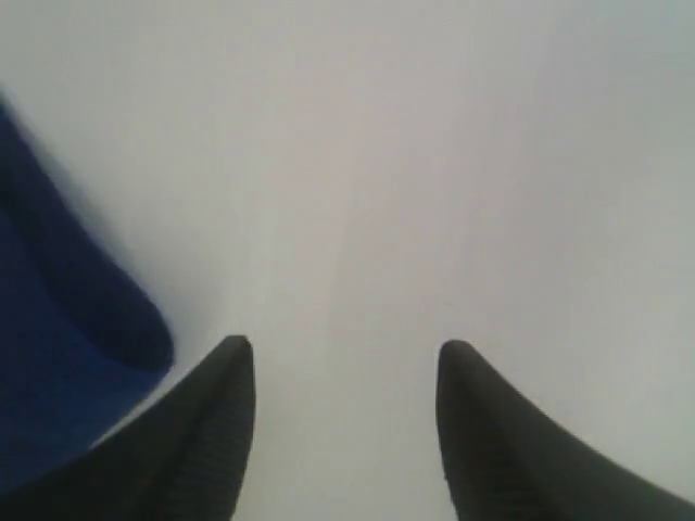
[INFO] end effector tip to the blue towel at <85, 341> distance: 8.5 cm.
